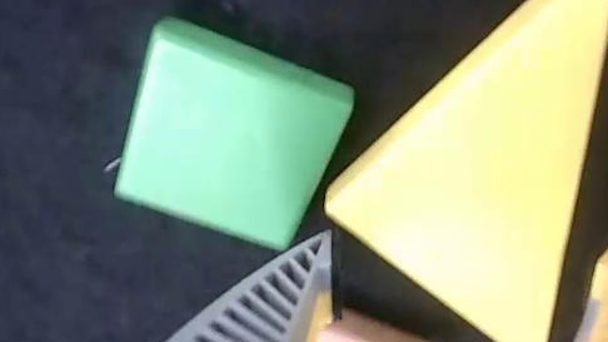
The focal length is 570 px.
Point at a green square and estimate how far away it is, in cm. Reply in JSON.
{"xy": [235, 130], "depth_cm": 10.1}
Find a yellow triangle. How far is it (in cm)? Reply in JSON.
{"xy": [461, 194], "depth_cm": 11.1}
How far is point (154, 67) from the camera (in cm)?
9.4
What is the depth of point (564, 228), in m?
0.116
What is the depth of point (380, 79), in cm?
10.4
